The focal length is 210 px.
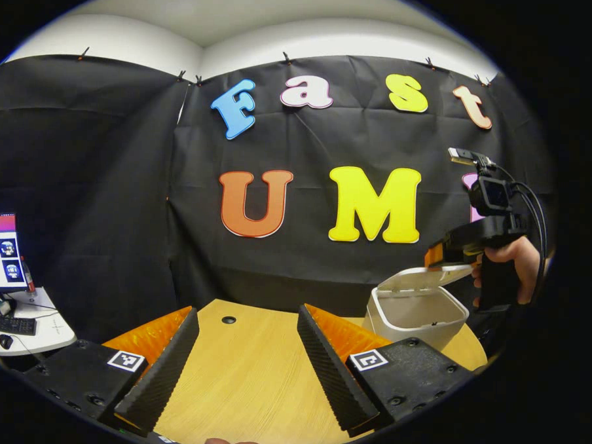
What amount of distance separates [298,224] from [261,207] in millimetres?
173

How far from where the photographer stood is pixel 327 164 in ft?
2.619

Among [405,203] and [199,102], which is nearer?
[405,203]

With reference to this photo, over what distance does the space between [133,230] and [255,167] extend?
59.6cm

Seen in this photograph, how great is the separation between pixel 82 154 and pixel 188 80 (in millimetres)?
853

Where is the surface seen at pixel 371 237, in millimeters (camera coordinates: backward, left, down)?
(-756, -290, 65)

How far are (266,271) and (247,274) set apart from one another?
0.084 m

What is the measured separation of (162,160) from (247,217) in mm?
511

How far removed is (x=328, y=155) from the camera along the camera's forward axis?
800mm

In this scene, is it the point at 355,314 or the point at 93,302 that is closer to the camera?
the point at 93,302

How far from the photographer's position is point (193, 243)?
82.9 cm

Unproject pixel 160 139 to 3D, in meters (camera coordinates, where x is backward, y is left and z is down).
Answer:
(-0.754, 0.612, -0.448)

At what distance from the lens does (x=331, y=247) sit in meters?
0.784

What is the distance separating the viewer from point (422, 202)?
0.711m

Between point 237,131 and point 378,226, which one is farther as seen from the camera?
point 237,131

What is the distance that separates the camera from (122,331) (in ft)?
1.693

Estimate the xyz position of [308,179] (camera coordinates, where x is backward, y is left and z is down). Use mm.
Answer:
(-812, -52, -192)

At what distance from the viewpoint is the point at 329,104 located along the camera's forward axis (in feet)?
2.620

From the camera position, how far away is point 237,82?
33.51 inches

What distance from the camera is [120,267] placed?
0.573m

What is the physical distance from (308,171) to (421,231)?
0.524m
